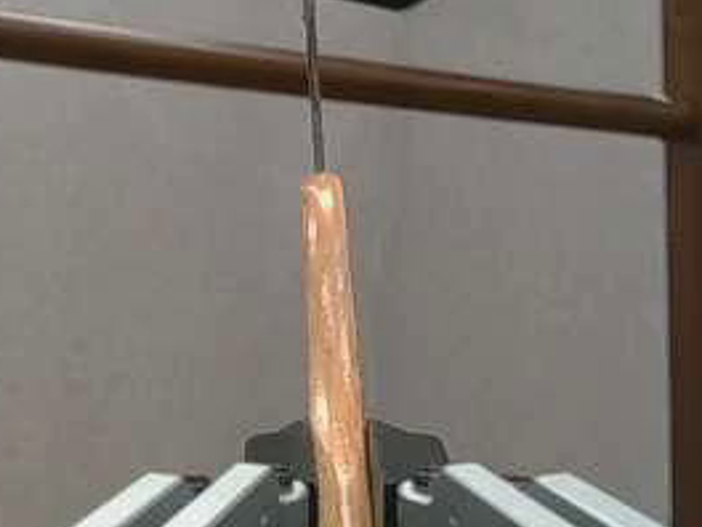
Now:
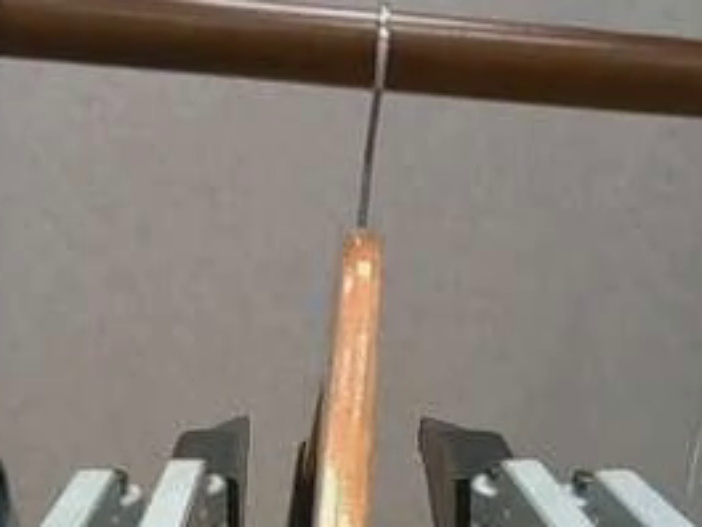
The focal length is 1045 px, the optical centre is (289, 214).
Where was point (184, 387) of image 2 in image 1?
out of view
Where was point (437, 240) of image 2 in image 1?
[125, 277]
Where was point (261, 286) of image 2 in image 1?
out of view
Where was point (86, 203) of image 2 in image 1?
out of view
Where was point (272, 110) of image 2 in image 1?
out of view
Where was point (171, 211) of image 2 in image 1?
out of view
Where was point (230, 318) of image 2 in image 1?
out of view
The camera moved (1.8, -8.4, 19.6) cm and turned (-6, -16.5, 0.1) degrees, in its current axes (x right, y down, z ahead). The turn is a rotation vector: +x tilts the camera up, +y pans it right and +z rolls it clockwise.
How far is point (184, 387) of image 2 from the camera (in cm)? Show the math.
In image 1: out of view, so can't triangulate
Depth by eye: about 102.7 cm
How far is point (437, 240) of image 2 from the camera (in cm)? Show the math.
In image 1: (125, 277)
Lens distortion: small
Without the rotation = (125, 277) rotated by (6, 16.5, -0.1) degrees = (428, 167)
Disparity in y = 167 - 240 = -73 px
Pixels from centre = 167 - 214 = -47 px
Depth = (focal length * move down - pixels from centre * move ahead) / disparity = (1045 * (-8.4) - (-47) * 19.6) / (-73) = (-8778 - (-921.2)) / (-73) = -7856.8 / (-73) = 107.6 cm
